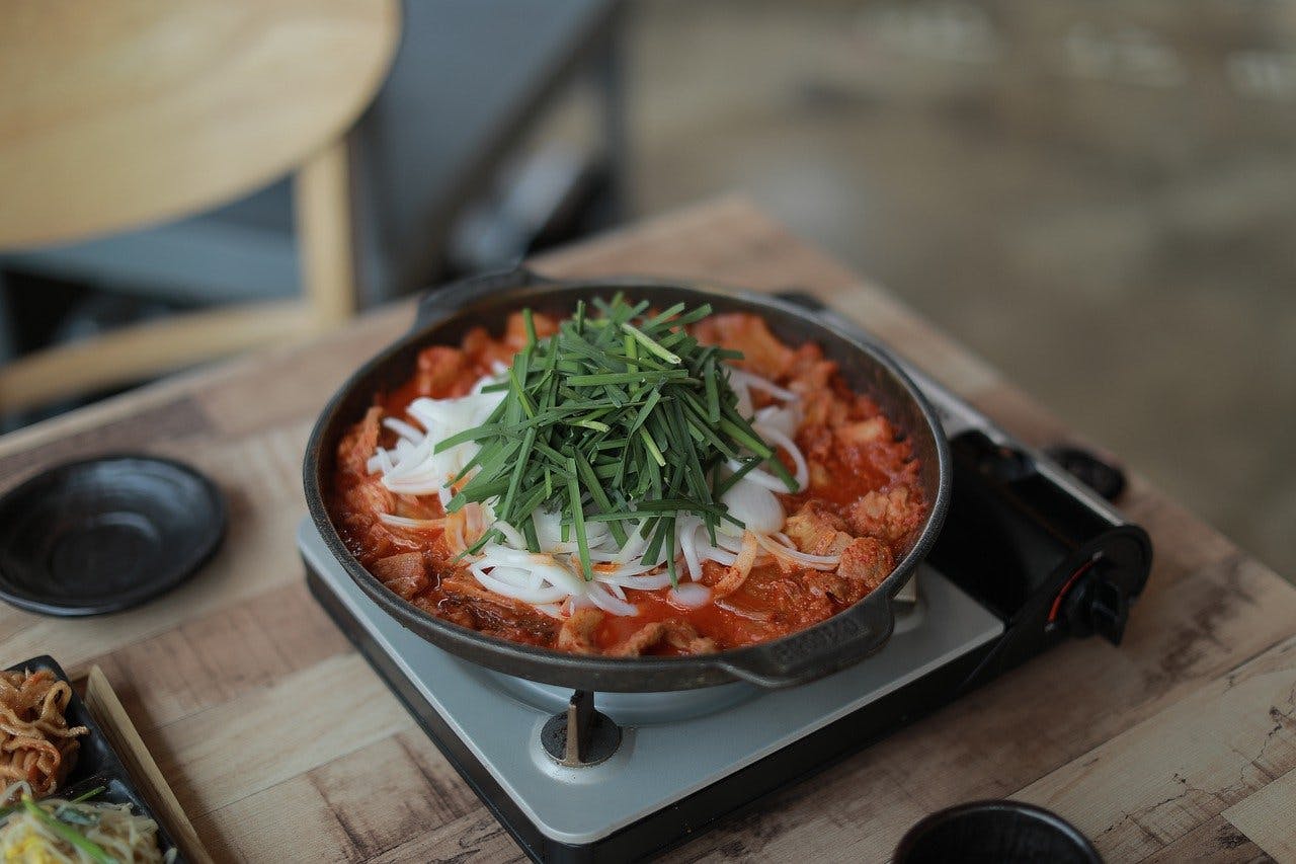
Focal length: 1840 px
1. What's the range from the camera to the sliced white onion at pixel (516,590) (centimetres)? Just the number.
82.9
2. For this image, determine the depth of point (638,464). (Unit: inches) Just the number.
32.9
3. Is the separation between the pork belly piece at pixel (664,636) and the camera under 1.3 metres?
Yes.
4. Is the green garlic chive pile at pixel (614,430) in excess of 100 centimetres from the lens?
No.
